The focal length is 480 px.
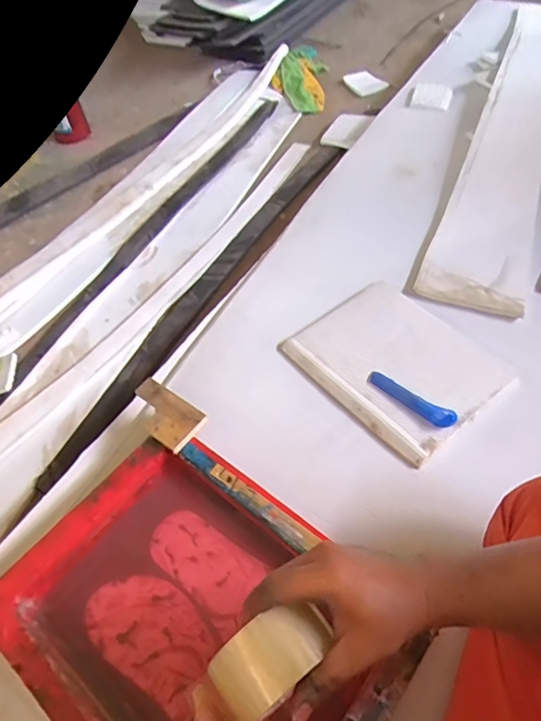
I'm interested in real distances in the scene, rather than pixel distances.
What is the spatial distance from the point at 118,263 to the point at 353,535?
0.74 meters

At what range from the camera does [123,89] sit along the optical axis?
4.979 feet

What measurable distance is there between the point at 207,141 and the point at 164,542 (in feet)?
3.53

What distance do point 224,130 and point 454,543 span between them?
46.61 inches

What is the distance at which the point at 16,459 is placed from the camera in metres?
0.75

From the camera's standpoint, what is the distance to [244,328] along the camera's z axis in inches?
31.94

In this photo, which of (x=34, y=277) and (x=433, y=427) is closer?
(x=433, y=427)

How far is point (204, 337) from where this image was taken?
804 mm

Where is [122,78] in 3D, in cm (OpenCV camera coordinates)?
(-48.2, -91.8, 156.9)

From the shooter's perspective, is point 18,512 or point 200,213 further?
point 200,213

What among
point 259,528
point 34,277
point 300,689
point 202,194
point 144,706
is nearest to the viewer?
point 300,689

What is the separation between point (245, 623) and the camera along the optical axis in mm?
345

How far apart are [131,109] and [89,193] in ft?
1.19

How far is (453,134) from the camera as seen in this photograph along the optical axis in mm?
1103

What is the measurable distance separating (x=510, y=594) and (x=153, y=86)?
1643mm

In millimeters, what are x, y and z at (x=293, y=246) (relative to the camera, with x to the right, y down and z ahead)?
(46, -223, 942)

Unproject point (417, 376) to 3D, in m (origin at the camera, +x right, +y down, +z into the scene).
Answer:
(0.218, 0.024, 0.713)

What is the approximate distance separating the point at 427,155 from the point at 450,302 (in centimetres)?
46.2

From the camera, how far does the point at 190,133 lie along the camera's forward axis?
1.31m

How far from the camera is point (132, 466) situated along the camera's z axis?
630 mm

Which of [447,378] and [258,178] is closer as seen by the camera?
[447,378]

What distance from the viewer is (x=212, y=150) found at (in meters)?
1.29

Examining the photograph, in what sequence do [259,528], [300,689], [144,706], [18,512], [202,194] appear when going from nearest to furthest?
[300,689] → [144,706] → [259,528] → [18,512] → [202,194]
